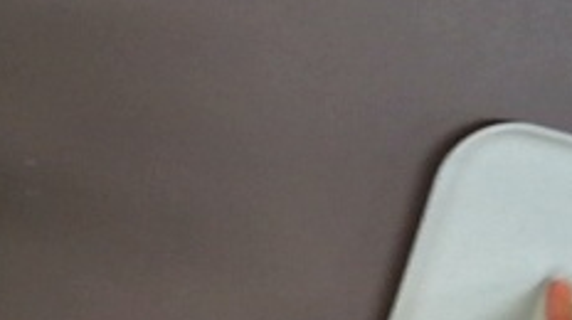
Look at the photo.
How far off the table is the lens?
16.7 inches

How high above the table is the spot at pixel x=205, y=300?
0.0 inches

